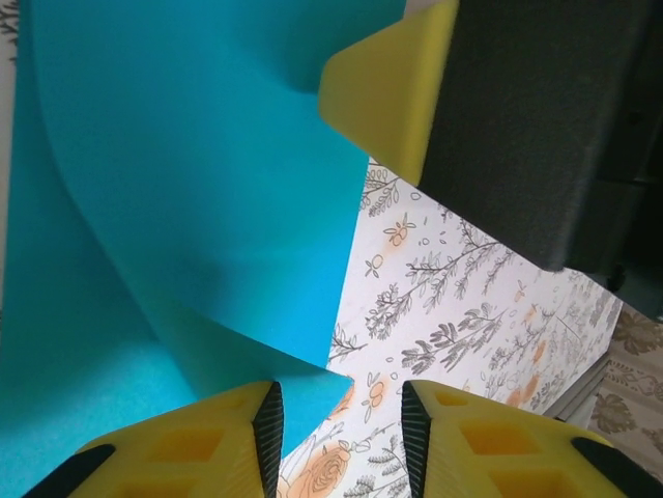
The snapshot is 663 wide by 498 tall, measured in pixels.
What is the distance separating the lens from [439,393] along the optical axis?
0.266 feet

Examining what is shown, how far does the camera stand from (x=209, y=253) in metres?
0.11

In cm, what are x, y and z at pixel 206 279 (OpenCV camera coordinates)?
(-3.5, 0.8, 10.9)

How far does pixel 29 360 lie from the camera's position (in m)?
0.09

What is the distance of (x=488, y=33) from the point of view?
0.235ft

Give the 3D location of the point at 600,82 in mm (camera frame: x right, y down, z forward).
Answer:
(43, -27, 64)

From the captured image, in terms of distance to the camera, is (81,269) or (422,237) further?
(422,237)

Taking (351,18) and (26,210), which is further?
(351,18)

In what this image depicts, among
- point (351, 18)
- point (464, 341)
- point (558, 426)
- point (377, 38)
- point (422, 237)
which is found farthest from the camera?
point (464, 341)

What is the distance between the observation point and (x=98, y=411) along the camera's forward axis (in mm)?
98

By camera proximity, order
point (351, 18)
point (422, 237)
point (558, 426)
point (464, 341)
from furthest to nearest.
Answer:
1. point (464, 341)
2. point (422, 237)
3. point (351, 18)
4. point (558, 426)

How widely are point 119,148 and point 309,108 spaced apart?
0.05m

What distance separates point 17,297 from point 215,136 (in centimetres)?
5.4

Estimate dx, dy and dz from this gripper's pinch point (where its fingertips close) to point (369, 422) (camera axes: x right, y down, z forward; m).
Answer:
(0.014, 0.046, 0.093)

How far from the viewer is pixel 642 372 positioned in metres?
0.58

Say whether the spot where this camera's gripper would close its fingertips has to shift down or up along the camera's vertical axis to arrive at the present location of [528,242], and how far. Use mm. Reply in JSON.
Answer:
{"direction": "up", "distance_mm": 36}

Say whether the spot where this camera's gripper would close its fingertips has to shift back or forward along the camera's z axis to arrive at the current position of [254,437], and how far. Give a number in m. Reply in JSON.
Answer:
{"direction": "back", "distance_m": 0.026}

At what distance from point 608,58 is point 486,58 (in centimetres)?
1.9

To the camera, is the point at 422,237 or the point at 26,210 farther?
the point at 422,237

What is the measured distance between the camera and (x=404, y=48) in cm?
8.1

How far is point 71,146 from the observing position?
0.08 metres

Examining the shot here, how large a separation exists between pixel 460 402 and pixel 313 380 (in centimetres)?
7.6

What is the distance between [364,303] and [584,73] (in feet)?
0.36

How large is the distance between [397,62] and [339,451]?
0.16 meters

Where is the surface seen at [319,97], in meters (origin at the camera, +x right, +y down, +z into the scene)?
(-0.004, -0.040, 0.106)

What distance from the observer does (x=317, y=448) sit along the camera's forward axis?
0.539 ft

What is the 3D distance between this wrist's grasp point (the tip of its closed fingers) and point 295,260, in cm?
4.8
